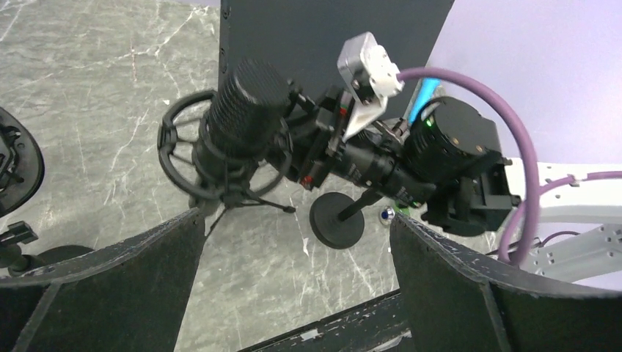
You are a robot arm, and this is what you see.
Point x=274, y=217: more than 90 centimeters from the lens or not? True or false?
False.
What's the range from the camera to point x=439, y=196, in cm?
32.0
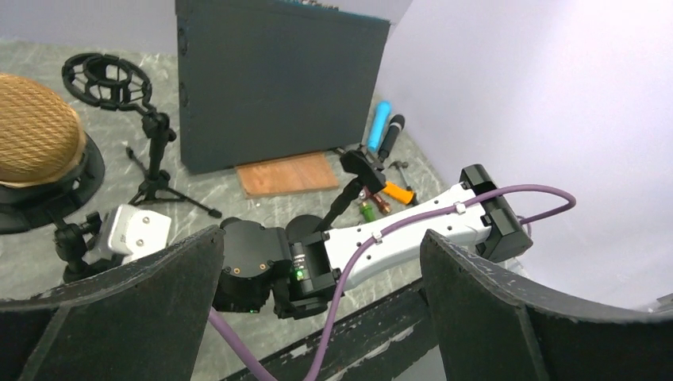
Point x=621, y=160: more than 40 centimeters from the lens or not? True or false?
True.
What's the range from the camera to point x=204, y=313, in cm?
12.6
